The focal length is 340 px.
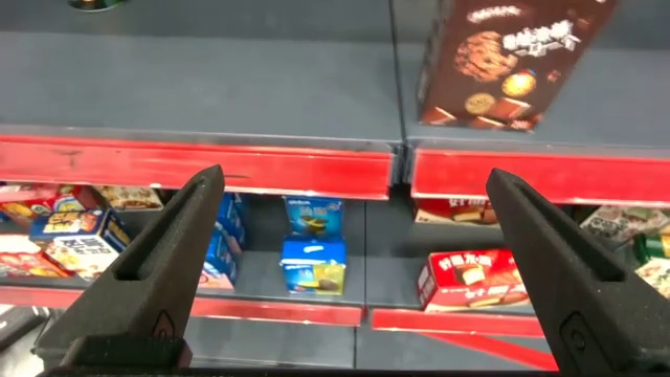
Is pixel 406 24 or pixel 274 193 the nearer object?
pixel 274 193

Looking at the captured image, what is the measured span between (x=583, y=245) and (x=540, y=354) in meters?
0.93

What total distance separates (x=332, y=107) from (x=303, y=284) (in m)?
0.35

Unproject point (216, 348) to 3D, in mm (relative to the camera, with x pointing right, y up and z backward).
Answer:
(-301, -405, -851)

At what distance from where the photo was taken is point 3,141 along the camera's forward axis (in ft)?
0.92

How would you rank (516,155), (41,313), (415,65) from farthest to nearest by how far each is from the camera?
(41,313), (415,65), (516,155)

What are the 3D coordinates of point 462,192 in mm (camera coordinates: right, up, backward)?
(107, -4, -288)

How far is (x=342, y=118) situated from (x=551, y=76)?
156 mm

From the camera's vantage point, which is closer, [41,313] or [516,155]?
[516,155]

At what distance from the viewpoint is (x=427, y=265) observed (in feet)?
1.78

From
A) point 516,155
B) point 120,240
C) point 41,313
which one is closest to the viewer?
point 516,155

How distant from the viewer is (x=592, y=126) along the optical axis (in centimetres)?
27.7

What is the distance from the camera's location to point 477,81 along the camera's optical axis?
240 mm

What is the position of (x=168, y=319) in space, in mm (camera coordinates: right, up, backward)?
(-40, -32, -80)

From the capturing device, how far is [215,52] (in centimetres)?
34.8

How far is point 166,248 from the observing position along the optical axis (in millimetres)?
83

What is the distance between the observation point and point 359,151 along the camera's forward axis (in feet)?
0.92

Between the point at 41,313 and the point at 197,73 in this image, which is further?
the point at 41,313

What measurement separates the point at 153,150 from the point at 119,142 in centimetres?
2.8

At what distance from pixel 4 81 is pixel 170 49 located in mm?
150

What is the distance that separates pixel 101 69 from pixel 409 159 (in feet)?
1.01

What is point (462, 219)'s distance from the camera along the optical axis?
2.178 ft

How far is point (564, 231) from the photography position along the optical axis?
0.299 ft
